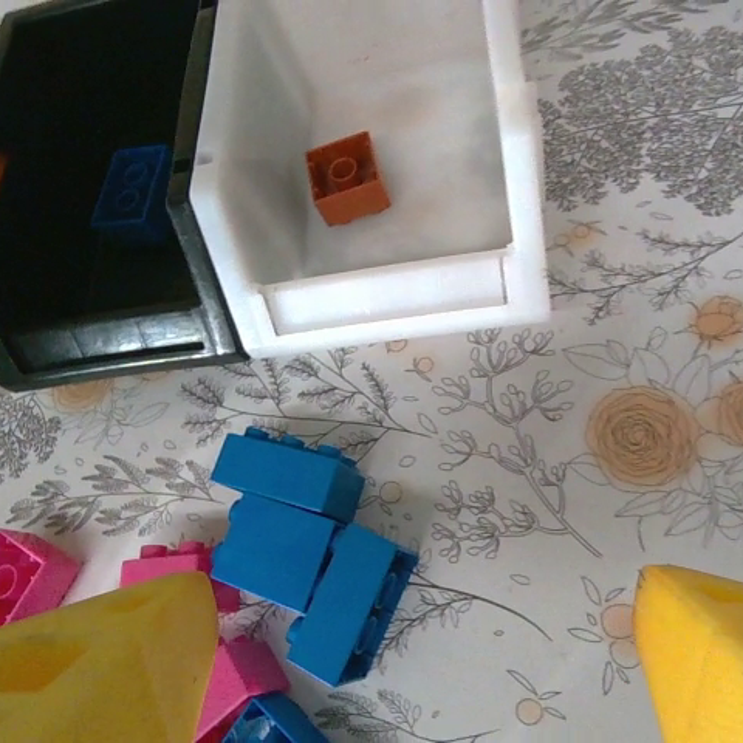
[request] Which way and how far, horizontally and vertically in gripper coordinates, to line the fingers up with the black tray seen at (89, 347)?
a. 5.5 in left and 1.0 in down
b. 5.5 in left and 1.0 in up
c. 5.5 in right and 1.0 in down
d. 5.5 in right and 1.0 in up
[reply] a. 5.5 in left and 1.0 in down
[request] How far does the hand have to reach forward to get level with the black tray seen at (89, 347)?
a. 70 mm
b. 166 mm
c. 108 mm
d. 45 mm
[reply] b. 166 mm
